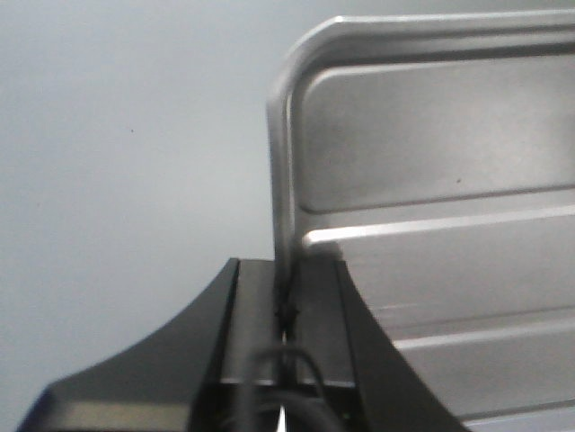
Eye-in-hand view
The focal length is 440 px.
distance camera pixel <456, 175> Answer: It's roughly 133 mm from the lens.
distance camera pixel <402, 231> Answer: It's roughly 131 mm from the lens.
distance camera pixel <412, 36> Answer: It's roughly 110 mm from the lens.
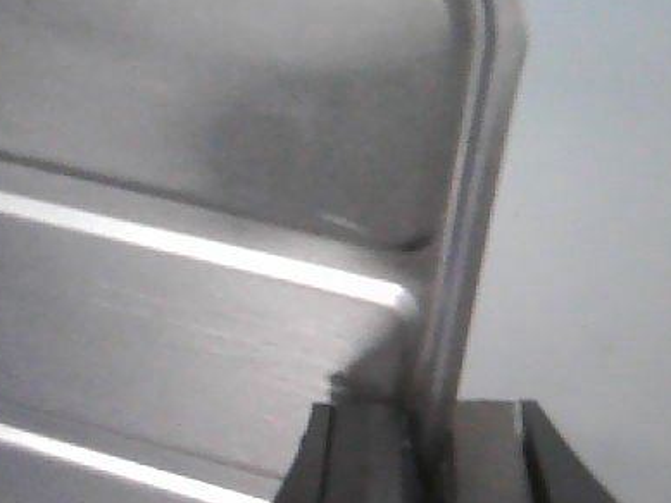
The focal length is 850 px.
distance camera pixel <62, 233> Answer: It's roughly 130 mm from the lens.
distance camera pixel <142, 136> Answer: It's roughly 121 mm from the lens.
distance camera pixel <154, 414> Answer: It's roughly 137 mm from the lens.
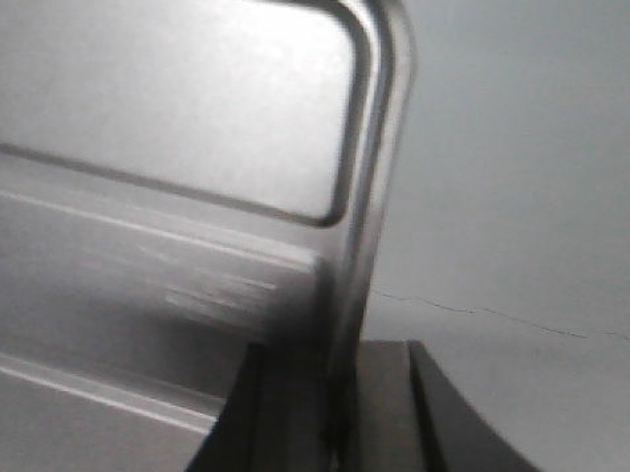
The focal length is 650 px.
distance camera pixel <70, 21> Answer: It's roughly 115 mm from the lens.
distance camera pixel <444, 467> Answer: It's roughly 76 mm from the lens.
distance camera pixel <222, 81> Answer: It's roughly 113 mm from the lens.
